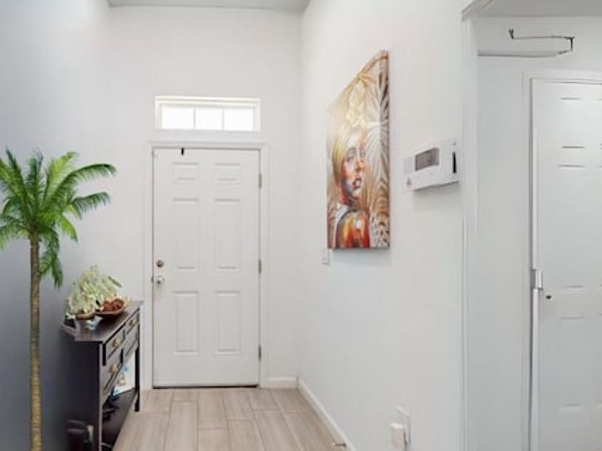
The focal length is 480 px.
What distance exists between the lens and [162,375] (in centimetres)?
398

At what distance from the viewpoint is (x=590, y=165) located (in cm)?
121

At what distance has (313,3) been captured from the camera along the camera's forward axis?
383 cm

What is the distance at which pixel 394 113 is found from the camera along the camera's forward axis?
221 cm

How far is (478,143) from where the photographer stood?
1.54 meters

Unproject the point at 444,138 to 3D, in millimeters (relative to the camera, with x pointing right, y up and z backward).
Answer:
(494, 301, -1747)

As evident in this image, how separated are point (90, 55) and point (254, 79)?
1.39 m

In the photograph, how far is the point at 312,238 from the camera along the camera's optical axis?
12.3 feet

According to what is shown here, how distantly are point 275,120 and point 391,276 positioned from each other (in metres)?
2.34

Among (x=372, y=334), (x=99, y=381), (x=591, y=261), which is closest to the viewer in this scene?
(x=591, y=261)

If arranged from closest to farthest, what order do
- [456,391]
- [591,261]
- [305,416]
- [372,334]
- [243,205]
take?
1. [591,261]
2. [456,391]
3. [372,334]
4. [305,416]
5. [243,205]

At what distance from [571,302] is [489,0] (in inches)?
34.8

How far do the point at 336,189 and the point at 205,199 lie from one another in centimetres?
152

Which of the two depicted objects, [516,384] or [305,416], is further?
[305,416]

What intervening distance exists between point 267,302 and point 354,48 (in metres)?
2.23

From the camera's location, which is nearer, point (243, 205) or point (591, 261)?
point (591, 261)

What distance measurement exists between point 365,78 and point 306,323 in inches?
83.9

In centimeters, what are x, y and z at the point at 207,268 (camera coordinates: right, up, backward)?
(-80, -37, -409)

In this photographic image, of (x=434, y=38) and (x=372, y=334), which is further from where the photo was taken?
(x=372, y=334)

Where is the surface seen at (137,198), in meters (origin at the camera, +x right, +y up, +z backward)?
(-1.38, 0.23, -3.95)

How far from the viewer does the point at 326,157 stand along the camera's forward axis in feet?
10.9

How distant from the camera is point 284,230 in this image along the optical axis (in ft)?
13.8

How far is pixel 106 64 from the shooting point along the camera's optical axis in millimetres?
3831
